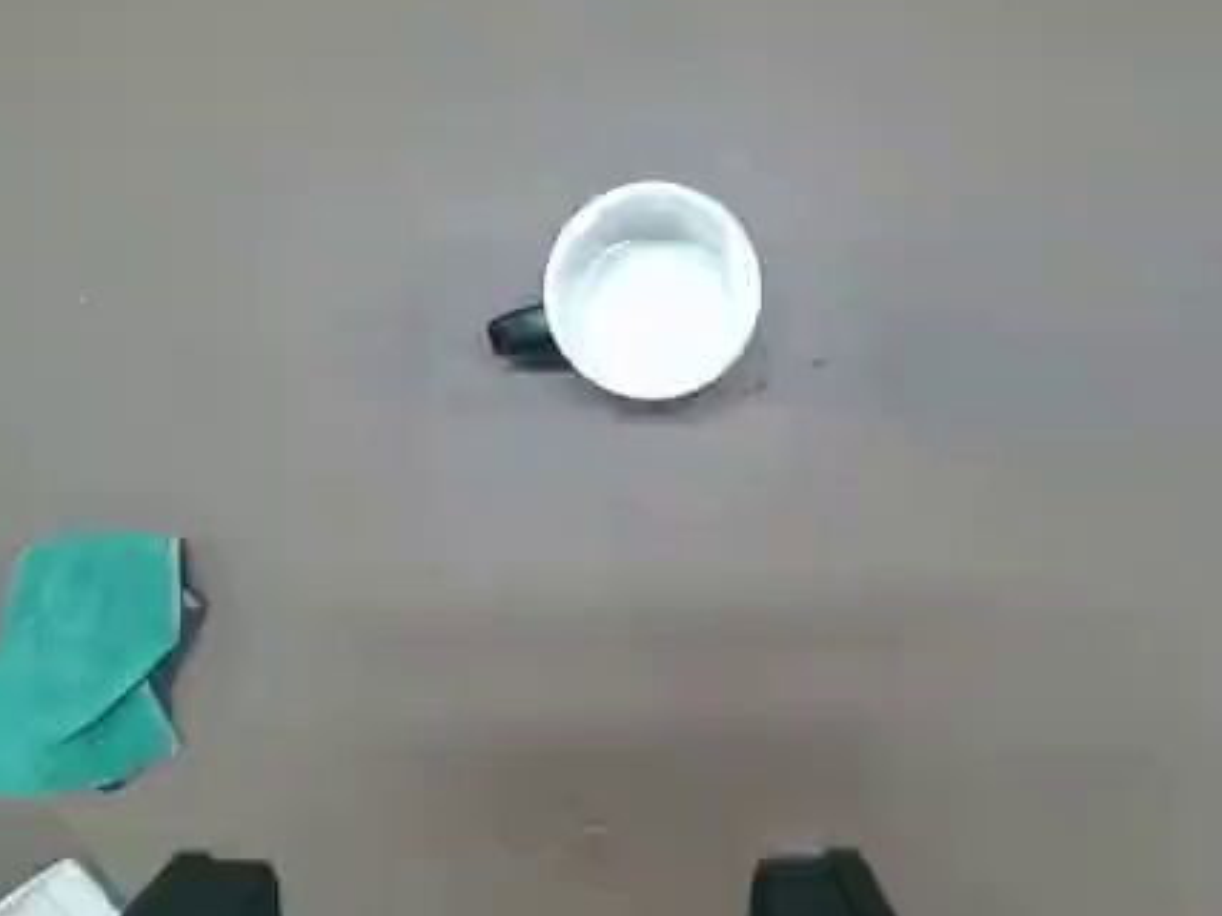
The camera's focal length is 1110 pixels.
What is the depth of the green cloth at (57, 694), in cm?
58.1
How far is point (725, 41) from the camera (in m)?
0.562
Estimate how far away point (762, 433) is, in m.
0.580
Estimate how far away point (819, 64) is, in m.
0.563
